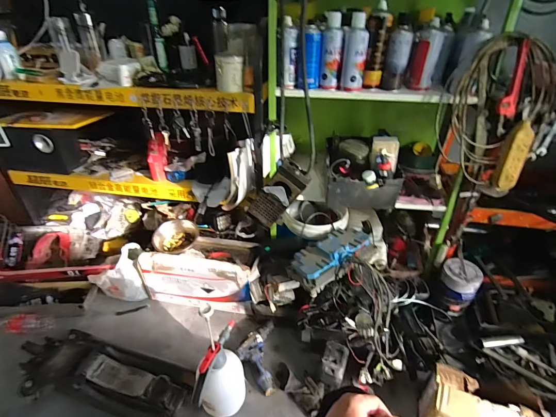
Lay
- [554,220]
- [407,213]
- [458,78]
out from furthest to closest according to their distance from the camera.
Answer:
[407,213] → [554,220] → [458,78]

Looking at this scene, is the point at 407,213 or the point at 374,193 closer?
the point at 374,193

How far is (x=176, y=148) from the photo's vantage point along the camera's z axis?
1.352m

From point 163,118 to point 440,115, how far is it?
33.99 inches

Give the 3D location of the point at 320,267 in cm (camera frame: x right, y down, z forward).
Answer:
(13.4, 18.9, 99.8)

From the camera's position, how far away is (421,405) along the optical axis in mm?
945

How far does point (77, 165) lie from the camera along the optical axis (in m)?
1.307

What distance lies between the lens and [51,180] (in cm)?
127.4

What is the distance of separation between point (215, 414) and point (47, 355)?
568mm

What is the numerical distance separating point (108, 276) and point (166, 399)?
1.748ft

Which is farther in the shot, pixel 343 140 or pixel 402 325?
pixel 343 140

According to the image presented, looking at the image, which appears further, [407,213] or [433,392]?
[407,213]

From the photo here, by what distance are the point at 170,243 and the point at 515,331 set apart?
51.76 inches

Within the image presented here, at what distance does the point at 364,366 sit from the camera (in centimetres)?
94.9

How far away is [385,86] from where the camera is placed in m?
0.938

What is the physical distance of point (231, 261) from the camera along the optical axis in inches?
45.80

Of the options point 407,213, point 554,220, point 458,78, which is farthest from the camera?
point 407,213

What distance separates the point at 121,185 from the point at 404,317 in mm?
1163

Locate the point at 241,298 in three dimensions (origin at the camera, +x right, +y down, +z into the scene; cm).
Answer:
(-13.6, 33.8, 117.3)

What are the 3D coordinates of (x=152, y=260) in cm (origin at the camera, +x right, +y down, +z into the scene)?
(-46.5, 19.4, 115.8)

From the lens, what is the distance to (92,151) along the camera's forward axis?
137.2 centimetres

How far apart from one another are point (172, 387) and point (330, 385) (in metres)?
0.482

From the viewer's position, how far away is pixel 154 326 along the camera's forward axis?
1208mm
